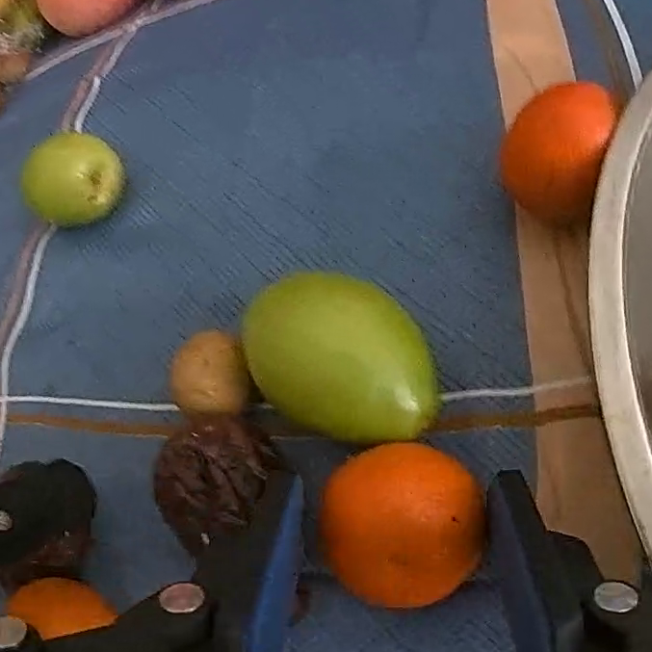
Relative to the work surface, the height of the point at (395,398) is 0.02 m.
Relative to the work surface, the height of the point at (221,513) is 0.02 m.
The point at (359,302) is 0.03 m above the work surface.
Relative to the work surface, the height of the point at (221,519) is 0.02 m.
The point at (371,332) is 0.03 m above the work surface.
